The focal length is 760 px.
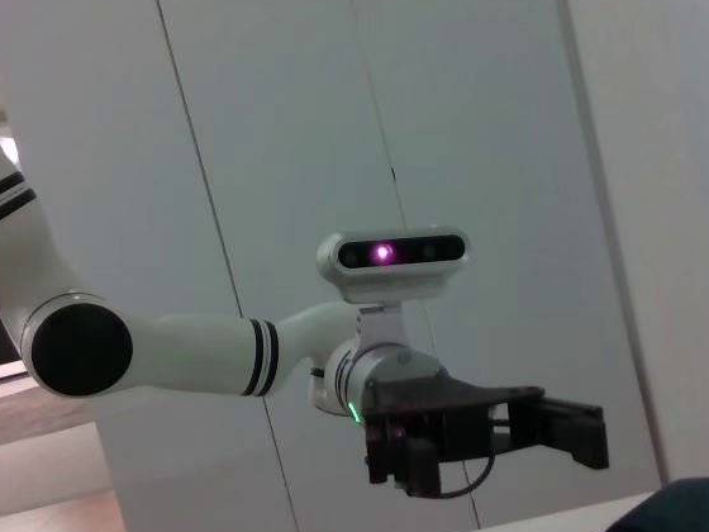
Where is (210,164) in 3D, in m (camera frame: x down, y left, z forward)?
(-0.191, 0.268, 1.439)

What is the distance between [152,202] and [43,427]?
2.803 metres

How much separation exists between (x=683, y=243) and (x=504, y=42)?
1.642 ft

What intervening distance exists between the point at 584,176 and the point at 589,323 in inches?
10.54

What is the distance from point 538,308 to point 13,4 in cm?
111.7

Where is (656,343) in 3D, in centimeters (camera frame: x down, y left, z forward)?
(13.0, -50.5, 128.4)

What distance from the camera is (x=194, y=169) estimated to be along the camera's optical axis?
4.730 feet

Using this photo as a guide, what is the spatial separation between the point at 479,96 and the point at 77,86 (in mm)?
739

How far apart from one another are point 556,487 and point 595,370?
0.244m

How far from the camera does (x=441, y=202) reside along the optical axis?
141.1 centimetres

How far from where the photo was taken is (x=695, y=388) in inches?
45.87

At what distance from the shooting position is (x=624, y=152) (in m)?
1.218

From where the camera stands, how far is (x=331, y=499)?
1.548 meters

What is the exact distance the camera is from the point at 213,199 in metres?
1.450

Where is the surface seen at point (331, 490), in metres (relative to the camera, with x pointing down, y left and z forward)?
(0.452, 0.047, 1.546)

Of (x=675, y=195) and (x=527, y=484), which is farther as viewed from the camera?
(x=527, y=484)

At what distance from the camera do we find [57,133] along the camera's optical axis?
4.768 feet

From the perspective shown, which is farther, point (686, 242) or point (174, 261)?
point (174, 261)

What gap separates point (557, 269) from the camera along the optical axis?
139.9 centimetres

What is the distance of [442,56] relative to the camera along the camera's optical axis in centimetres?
137.6
